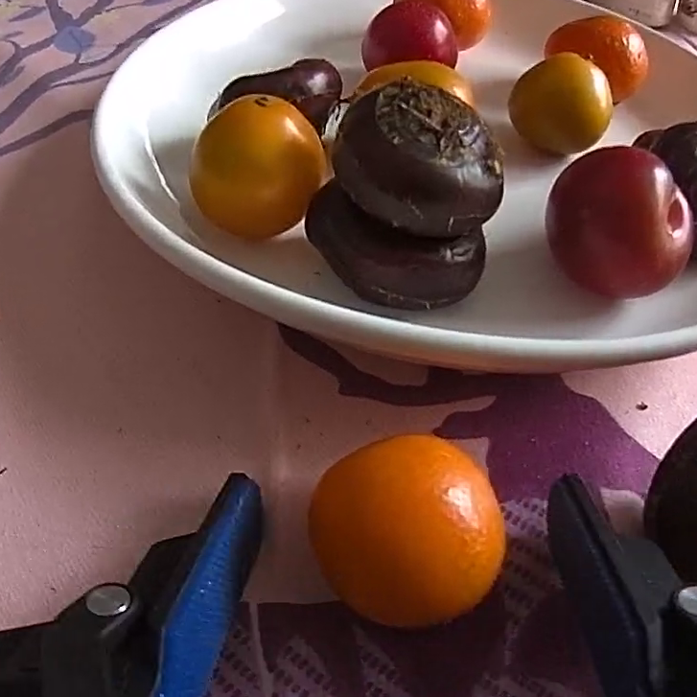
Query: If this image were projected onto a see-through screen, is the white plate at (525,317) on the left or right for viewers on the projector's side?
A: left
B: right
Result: B: right
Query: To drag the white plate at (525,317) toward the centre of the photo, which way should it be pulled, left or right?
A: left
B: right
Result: A: left
